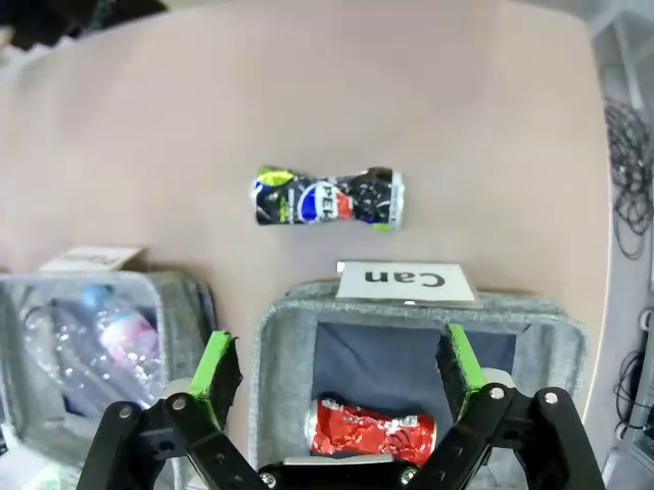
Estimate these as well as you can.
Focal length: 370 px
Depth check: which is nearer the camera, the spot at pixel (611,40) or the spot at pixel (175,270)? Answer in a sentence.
In this photo, of the spot at pixel (611,40) and the spot at pixel (175,270), the one closer to the camera is the spot at pixel (175,270).
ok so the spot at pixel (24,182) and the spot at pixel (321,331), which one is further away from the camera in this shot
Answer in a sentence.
For the spot at pixel (24,182) versus the spot at pixel (321,331), the deeper object is the spot at pixel (24,182).
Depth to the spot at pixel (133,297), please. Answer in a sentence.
From the lens, the spot at pixel (133,297) is about 37.6 cm away.
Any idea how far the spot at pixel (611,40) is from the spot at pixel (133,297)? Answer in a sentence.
The spot at pixel (611,40) and the spot at pixel (133,297) sit about 177.3 cm from each other.
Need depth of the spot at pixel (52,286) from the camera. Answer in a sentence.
The range from the camera to the spot at pixel (52,286) is 39.2 cm.
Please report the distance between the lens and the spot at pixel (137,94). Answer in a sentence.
From the viewpoint of this photo, the spot at pixel (137,94) is 38.0 cm away.
